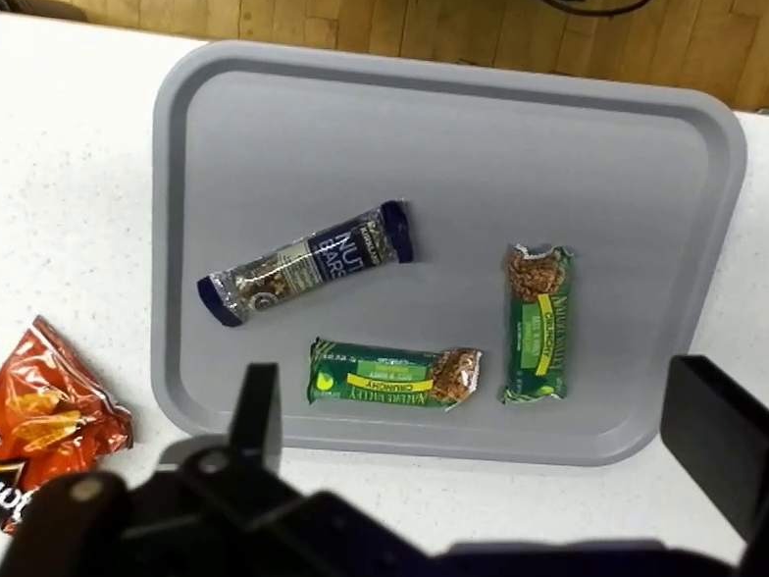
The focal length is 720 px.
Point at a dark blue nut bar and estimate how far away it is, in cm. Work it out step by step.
Pixel: (312, 261)
Opposite edges: (204, 304), (409, 227)
Span in pixels = sqrt((409 - 204)**2 + (304 - 227)**2) = 219 px
Physical span ~ 16.2 cm
Depth = focal length * physical span / span in pixels = 720 * 16.2 / 219 = 53.3 cm
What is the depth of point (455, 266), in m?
0.543
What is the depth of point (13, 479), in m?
0.537
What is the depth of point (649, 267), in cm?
54.9
